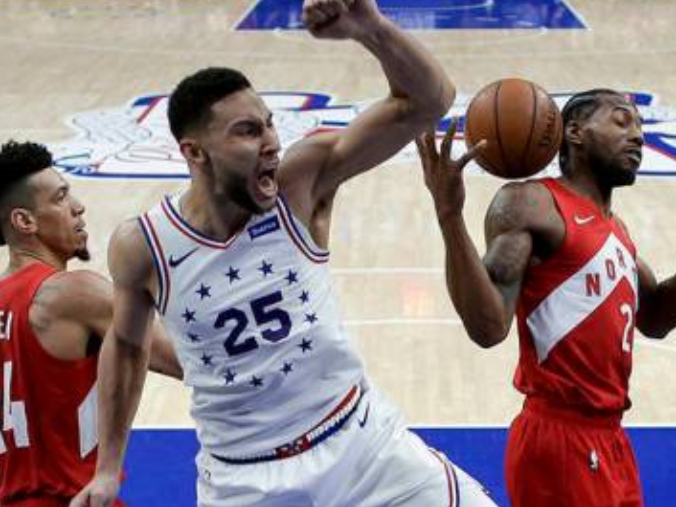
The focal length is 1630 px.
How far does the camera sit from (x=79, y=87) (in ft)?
54.0

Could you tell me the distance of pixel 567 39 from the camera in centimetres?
1955

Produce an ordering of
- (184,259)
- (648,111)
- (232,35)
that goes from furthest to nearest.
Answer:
1. (232,35)
2. (648,111)
3. (184,259)

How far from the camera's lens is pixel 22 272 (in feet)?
13.5

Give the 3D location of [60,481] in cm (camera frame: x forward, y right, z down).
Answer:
(407, -70, 57)

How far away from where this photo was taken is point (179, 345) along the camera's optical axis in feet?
13.0

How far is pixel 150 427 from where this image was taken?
7392 mm

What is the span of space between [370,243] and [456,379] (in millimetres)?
2529

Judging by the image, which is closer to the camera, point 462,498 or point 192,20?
point 462,498

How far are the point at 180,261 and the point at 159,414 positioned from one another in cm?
384

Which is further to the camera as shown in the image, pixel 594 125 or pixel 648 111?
pixel 648 111

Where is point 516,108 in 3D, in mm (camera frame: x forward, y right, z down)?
(4476, 489, -399)

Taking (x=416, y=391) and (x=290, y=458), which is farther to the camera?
(x=416, y=391)

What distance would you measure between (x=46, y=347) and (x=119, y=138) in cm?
996

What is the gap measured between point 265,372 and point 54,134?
10.5m

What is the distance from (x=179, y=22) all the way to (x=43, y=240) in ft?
58.5

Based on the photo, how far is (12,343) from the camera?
4.00m

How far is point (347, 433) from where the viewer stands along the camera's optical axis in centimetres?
393

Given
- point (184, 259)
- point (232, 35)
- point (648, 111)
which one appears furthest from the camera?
point (232, 35)

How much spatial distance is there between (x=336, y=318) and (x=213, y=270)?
1.14 feet

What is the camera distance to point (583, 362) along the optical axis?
14.3ft

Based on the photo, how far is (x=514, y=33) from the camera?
792 inches

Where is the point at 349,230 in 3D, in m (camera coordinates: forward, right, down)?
(10.70, 0.08, -0.15)
